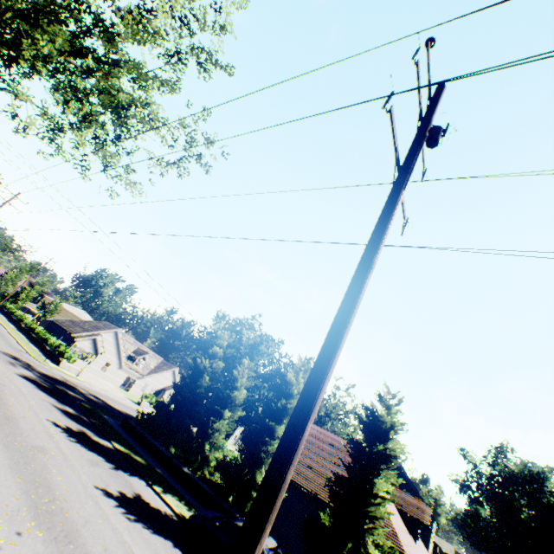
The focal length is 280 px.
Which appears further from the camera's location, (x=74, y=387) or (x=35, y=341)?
(x=35, y=341)

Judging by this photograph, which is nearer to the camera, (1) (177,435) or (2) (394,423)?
(2) (394,423)

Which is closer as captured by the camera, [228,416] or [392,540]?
[392,540]

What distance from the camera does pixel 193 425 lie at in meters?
23.2

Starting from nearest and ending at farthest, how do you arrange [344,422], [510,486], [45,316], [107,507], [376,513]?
1. [107,507]
2. [376,513]
3. [344,422]
4. [510,486]
5. [45,316]

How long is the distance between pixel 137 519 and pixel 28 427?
272 inches

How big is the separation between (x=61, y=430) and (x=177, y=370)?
4421cm

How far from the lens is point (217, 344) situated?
25.8m

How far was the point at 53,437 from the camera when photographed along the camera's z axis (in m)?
13.3

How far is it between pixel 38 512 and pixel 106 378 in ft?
146

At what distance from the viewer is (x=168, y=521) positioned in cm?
1202

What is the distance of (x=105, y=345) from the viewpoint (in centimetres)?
4506

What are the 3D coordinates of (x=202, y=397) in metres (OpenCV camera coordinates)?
(-6.65, 10.73, 24.61)

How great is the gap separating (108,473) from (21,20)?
18.5 m

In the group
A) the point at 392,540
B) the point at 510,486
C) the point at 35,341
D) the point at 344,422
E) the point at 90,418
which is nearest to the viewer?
the point at 392,540

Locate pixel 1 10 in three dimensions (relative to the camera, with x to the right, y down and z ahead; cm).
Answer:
(-1356, -1309, 1362)

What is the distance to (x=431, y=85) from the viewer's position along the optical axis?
10.7 ft

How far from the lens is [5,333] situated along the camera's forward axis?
3300 centimetres

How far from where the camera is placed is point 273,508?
2.24 meters

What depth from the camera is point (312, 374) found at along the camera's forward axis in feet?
9.16

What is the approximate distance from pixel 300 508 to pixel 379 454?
6988mm

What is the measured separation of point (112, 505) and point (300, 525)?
11.9 metres

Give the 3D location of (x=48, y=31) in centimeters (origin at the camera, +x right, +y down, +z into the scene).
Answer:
(-859, -921, 1040)
